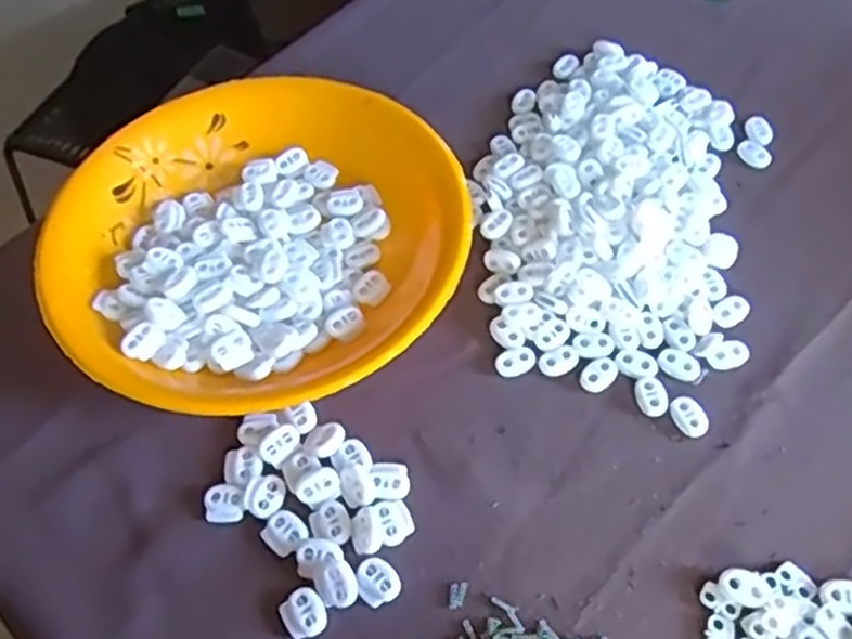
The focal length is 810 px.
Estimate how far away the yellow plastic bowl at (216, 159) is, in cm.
47.6
